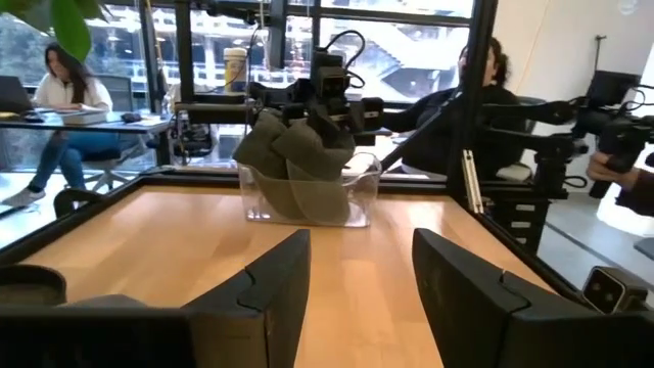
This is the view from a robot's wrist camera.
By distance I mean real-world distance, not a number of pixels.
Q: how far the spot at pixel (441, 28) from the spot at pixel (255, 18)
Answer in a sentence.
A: Taking depth into account, the spot at pixel (441, 28) and the spot at pixel (255, 18) are 2410mm apart.
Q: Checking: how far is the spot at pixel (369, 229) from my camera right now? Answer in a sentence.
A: The spot at pixel (369, 229) has a depth from the camera of 596mm.
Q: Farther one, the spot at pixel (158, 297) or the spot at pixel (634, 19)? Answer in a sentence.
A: Of the spot at pixel (158, 297) and the spot at pixel (634, 19), the more remote from the camera is the spot at pixel (634, 19).
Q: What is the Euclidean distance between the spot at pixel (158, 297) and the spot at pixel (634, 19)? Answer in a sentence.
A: The estimated distance from the spot at pixel (634, 19) to the spot at pixel (158, 297) is 4150mm.
